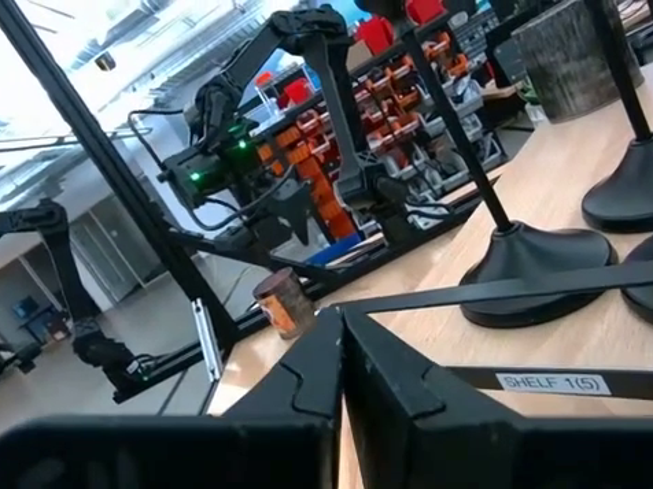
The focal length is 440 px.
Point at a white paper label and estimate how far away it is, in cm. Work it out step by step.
Pixel: (583, 384)
Endpoints: (499, 383), (606, 385)
Span in pixels = √((606 - 499)² + (385 - 383)²) = 107 px
Real span ≈ 3.7 cm
Distance = focal length · real span / span in pixels = 440 · 3.7 / 107 = 15.2 cm
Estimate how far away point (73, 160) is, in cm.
504.6
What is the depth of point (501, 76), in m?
2.426
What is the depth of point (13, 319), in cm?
458.4
